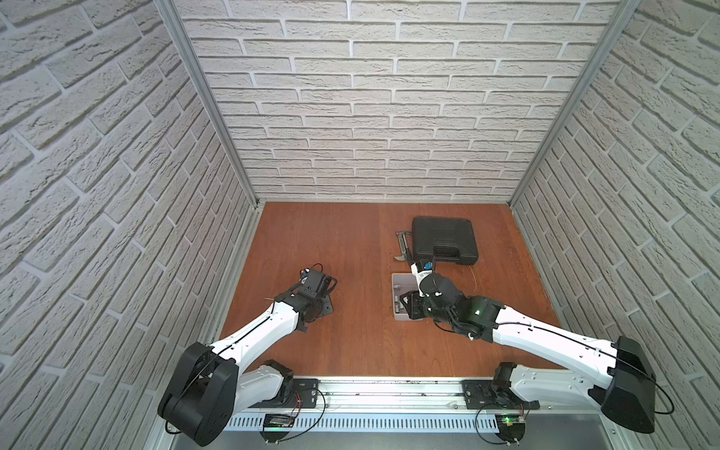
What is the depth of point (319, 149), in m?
1.07
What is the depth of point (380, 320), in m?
0.89
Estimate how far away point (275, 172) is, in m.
1.15
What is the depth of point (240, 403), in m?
0.51
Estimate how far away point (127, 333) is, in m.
0.62
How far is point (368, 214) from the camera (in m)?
1.19
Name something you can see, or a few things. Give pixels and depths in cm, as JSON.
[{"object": "black plastic tool case", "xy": [435, 239], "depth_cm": 103.8}, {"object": "grey metal pipe wrench", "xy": [401, 236], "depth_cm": 110.4}]
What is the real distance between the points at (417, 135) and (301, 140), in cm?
44.1
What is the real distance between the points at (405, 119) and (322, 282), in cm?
64.0
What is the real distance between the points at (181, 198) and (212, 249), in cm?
22.9
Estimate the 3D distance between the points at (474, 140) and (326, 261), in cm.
72.7
